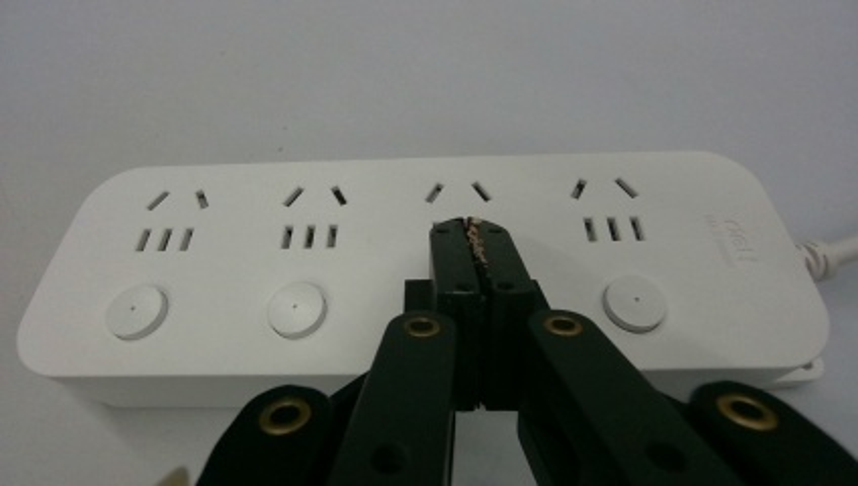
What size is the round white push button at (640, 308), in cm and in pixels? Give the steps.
Physical size ≈ 1.4 cm
Endpoints: (613, 281), (657, 325)
Size in the image = √((657 - 613)² + (325 - 281)²) = 62 px
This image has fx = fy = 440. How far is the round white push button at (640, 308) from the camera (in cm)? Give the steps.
Distance = focal length × physical size / size in the image = 440 × 1.4 / 62 = 9.9 cm
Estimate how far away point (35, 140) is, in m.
0.193
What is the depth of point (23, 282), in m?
0.154
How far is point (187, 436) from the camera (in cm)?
12.4
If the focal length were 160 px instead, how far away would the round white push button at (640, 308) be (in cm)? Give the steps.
Distance = focal length × physical size / size in the image = 160 × 1.4 / 62 = 3.6 cm
